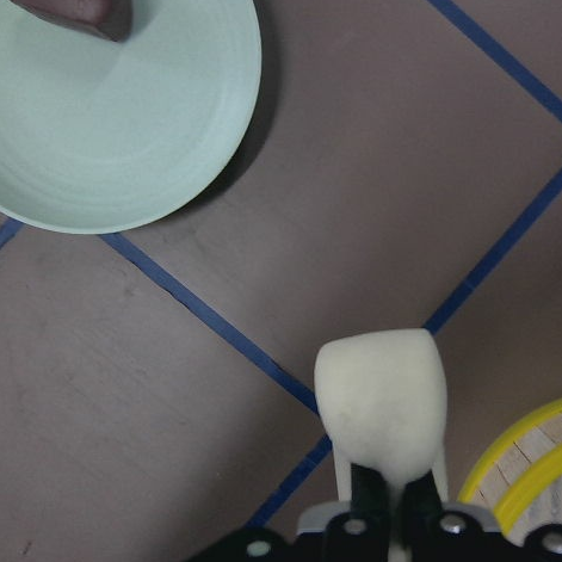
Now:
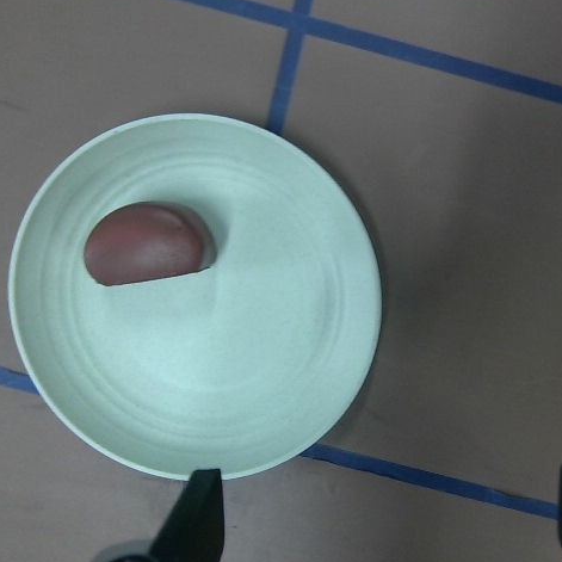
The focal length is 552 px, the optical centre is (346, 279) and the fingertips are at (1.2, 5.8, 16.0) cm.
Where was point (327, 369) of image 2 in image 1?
[173, 181]
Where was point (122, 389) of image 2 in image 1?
out of view
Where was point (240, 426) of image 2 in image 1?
[74, 196]
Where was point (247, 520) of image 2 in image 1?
[41, 285]
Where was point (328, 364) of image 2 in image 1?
[177, 177]
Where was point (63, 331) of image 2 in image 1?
out of view
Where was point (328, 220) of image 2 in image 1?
[239, 51]
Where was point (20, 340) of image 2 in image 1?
out of view
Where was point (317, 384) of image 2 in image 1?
[159, 191]
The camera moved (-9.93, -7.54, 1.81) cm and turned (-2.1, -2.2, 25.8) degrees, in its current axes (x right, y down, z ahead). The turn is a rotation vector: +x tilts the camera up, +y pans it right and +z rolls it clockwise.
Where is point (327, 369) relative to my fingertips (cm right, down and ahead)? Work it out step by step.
In image 1: (173, 181)
Lens distortion: small
Without the rotation = (173, 181) rotated by (2.1, 2.2, -25.8) degrees = (165, 242)
Disparity in x = 165 - 327 = -162 px
Pixels from centre = 165 - 346 = -181 px
Depth = (focal length * move right - pixels from centre * move ahead) / disparity = (552 * (-9.93) - (-181) * 1.81) / (-162) = (-5481.36 - (-327.61)) / (-162) = -5153.75 / (-162) = 31.8 cm
Right of the camera = (x - centre x) * depth / focal length = (327 - 346) * 31.8 / 552 = -1.1 cm
Down from the camera = (y - centre y) * depth / focal length = (369 - 279) * 31.8 / 552 = 5.2 cm
From the fingertips = (right, down, depth) - fingertips = (-1.1, 5.2, 31.8) - (1.2, 5.8, 16.0) = (-2.3, -0.6, 15.8) cm
Would the fingertips close on that exact spot? no
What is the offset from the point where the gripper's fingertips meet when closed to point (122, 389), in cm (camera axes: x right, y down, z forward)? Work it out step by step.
In image 1: out of view, so can't triangulate
Depth by eye: about 32.0 cm
Right of the camera = (x - centre x) * depth / focal length = (122 - 346) * 32.0 / 552 = -13.0 cm
Down from the camera = (y - centre y) * depth / focal length = (389 - 279) * 32.0 / 552 = 6.4 cm
From the fingertips = (right, down, depth) - fingertips = (-13.0, 6.4, 32.0) - (1.2, 5.8, 16.0) = (-14.2, 0.6, 16.0) cm
Would the fingertips close on that exact spot? no
